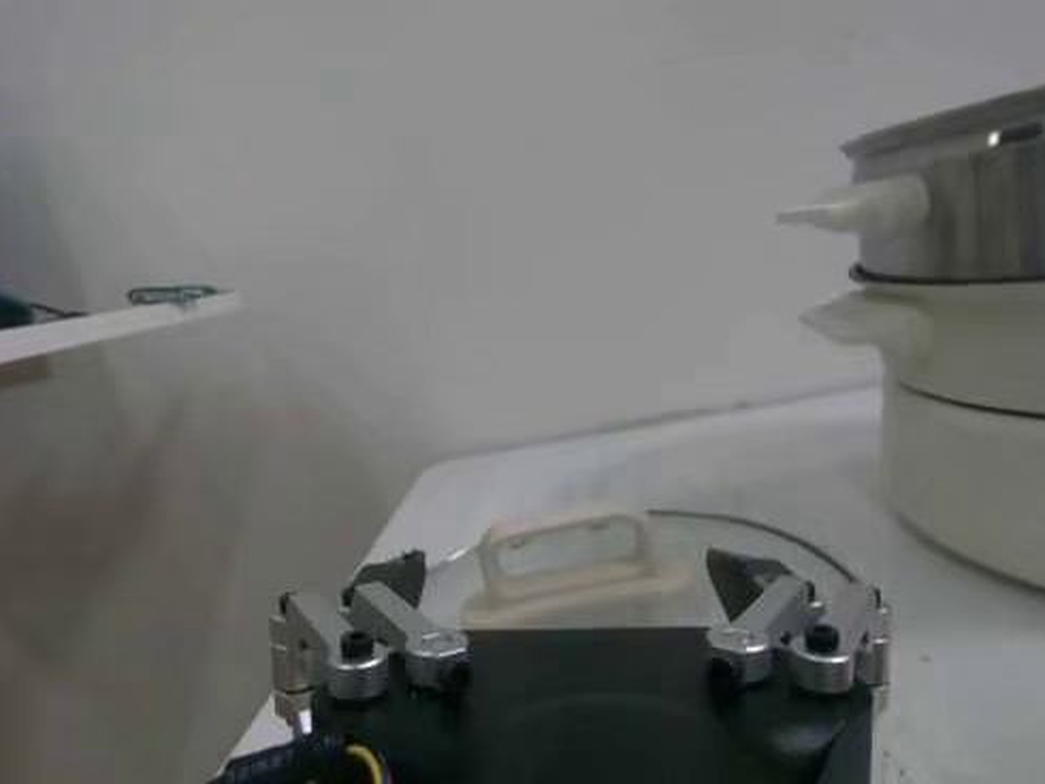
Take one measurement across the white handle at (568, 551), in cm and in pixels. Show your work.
Physical size ≈ 8.6 cm
Endpoints: (482, 568), (652, 536)
Apparent size = √((652 − 482)² + (568 − 536)²) = 173 px
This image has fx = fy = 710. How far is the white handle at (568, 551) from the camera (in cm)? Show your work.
Depth = focal length × physical size / apparent size = 710 × 8.6 / 173 = 35.3 cm
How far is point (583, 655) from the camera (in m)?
0.16
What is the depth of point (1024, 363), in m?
0.29
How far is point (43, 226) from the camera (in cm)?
74.5
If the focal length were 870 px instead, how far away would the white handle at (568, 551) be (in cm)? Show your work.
Depth = focal length × physical size / apparent size = 870 × 8.6 / 173 = 43.2 cm
